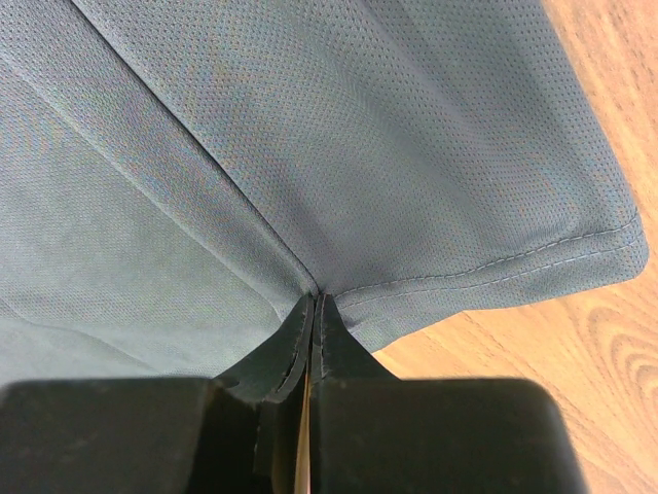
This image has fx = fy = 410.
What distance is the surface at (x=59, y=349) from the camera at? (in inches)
8 inches
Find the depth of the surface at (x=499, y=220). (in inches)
5 inches
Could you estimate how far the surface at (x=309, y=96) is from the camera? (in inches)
4 inches
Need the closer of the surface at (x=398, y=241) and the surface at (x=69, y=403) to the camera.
The surface at (x=69, y=403)
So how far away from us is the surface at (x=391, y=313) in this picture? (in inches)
6 inches
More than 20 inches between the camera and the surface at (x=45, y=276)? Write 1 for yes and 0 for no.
0
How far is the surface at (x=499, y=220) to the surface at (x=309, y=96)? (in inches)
3 inches
